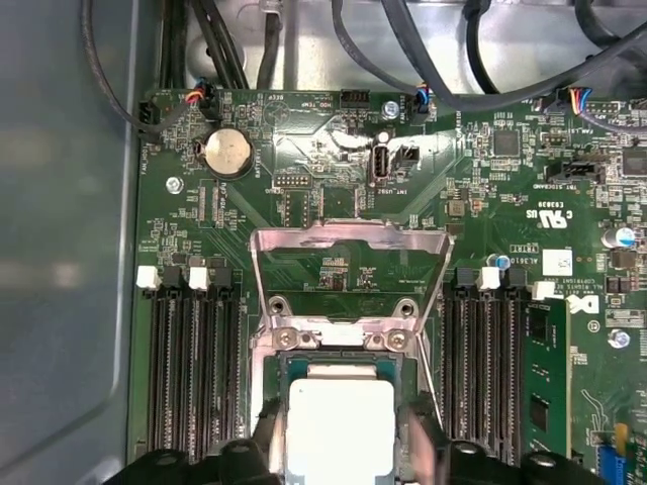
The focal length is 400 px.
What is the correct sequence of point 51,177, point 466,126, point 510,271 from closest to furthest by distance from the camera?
point 51,177 → point 510,271 → point 466,126

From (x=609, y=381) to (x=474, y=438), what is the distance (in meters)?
0.065

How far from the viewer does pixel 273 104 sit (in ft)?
0.588

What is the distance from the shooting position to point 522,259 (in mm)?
176

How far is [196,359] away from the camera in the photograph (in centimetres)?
17.1

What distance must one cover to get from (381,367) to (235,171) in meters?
0.104

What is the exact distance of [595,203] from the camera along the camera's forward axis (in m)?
0.177

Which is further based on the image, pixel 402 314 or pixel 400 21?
pixel 402 314

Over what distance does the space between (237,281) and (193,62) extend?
112 millimetres

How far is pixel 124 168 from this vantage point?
0.170 m

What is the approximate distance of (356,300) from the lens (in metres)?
0.175

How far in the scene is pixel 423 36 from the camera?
0.196m

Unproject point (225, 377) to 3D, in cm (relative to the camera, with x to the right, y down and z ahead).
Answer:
(-4.1, 5.5, 17.0)

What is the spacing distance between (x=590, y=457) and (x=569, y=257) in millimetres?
87

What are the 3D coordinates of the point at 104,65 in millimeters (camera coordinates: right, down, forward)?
(-84, -70, 152)

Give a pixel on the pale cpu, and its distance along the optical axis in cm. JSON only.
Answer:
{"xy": [339, 429], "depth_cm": 16.3}

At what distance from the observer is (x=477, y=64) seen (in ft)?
0.604
